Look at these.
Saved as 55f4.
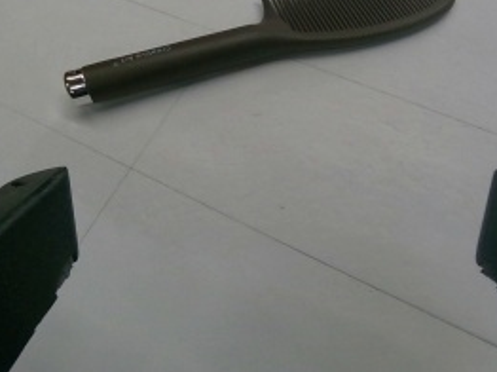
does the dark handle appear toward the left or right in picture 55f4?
left
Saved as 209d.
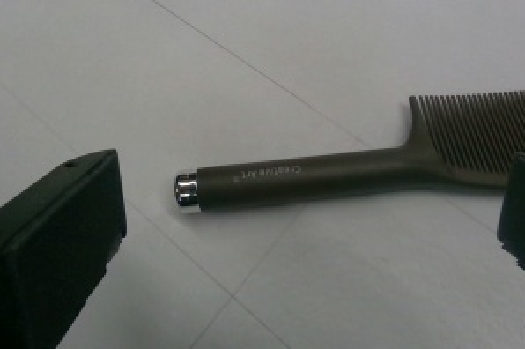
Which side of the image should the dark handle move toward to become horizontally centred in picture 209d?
left
